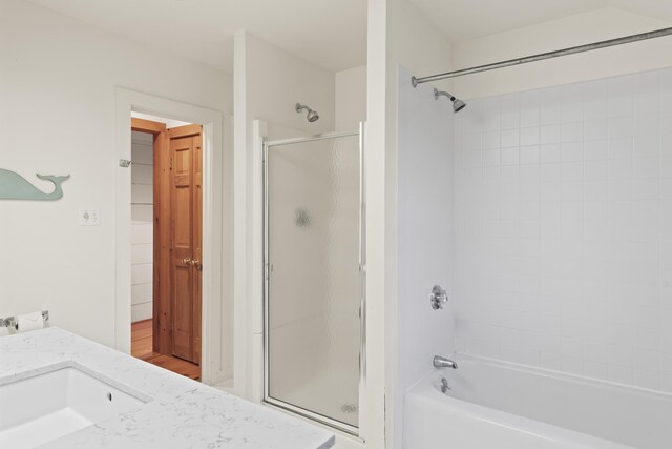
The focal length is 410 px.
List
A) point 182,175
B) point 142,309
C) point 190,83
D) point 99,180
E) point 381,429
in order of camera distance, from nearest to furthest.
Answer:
point 381,429, point 99,180, point 190,83, point 182,175, point 142,309

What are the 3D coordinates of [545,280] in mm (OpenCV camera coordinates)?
(1214, 322, 2354)

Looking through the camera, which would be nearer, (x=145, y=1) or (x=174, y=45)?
(x=145, y=1)

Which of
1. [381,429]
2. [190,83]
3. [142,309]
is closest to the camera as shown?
[381,429]

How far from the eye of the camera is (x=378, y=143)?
190cm

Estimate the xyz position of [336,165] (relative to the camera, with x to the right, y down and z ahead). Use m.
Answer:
(0.00, -0.34, 2.35)

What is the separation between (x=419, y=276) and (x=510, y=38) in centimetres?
153

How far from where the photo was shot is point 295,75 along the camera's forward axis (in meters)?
2.89

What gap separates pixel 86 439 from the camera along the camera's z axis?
88cm

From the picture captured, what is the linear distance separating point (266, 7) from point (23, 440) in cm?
214

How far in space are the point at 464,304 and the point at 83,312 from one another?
2308mm

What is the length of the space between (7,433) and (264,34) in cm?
230

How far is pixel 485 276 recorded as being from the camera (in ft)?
8.36

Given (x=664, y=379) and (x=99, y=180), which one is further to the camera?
(x=99, y=180)

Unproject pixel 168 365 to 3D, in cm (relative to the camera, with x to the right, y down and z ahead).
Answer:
(-149, 125, 361)

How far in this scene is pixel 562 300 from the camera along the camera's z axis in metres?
2.30

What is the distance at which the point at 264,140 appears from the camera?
8.33 feet

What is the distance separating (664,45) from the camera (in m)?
2.01

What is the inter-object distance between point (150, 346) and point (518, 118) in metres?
3.94

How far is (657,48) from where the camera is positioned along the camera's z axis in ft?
6.64

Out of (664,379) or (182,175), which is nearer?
(664,379)

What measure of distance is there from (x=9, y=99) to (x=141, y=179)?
10.3 feet

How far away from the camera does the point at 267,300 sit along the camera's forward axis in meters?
2.56
